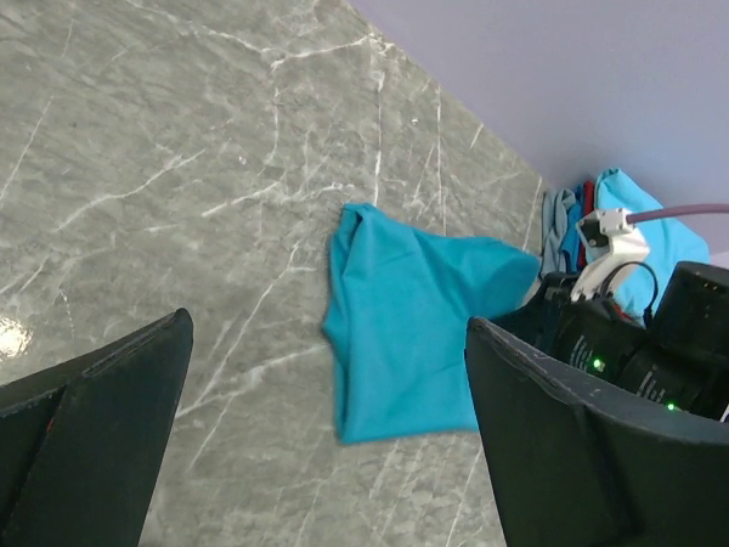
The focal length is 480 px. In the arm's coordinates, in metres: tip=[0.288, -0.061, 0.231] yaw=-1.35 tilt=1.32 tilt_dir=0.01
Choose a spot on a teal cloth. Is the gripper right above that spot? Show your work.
Teal cloth: pixel (408, 285)
Going straight down, the gripper lands at: (124, 387)
Gap right in the image: about 0.243 m
Gap up in the image: about 0.120 m
Image right, in the arm's axes = (cos(yaw), sin(yaw)) = (cos(-1.35), sin(-1.35)) = (0.219, -0.976)
Image up, in the arm's axes = (-sin(yaw), cos(yaw)) = (0.976, 0.219)
Move = gap right * image right + gap up * image up = 0.243 * (0.219, -0.976) + 0.120 * (0.976, 0.219) = (0.170, -0.211) m
Goal = tip + move = (0.288, -0.061) + (0.170, -0.211) = (0.458, -0.272) m
Length of the move = sqrt(0.170^2 + (-0.211)^2) = 0.271 m
Lined up (within 0.02 m)? 0.271 >= 0.02, so no
